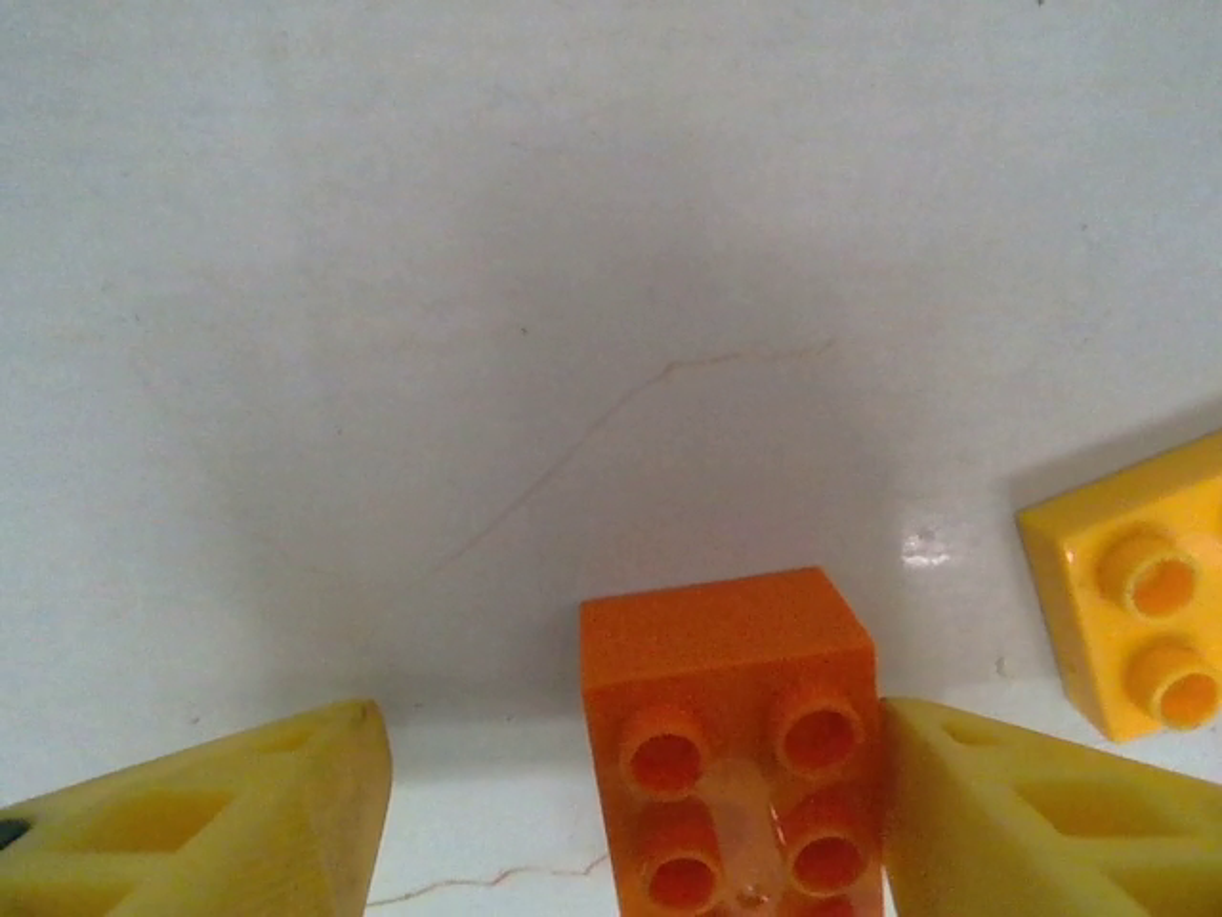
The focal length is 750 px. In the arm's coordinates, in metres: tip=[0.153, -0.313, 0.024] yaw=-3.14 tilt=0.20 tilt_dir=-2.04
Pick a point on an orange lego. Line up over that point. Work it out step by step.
Orange lego: pixel (726, 673)
Where the gripper would land: (624, 737)
Offset right in the picture ≈ 0.009 m
Offset up in the picture ≈ 0.017 m
Picture right, in the arm's axes = (cos(yaw), sin(yaw)) = (cos(-3.14), sin(-3.14)) = (-1.000, -0.002)
Picture up, in the arm's axes = (-sin(yaw), cos(yaw)) = (0.002, -1.000)
Move = offset right × picture right + offset up × picture up = 0.009 × (-1.000, -0.002) + 0.017 × (0.002, -1.000) = (-0.009, -0.017) m
Goal = tip + move = (0.153, -0.313) + (-0.009, -0.017) = (0.144, -0.330) m
Distance to move = √((-0.009)² + (-0.017)²) = 0.019 m
Lined up already (within 0.02 m)? 0.019 < 0.02, so yes
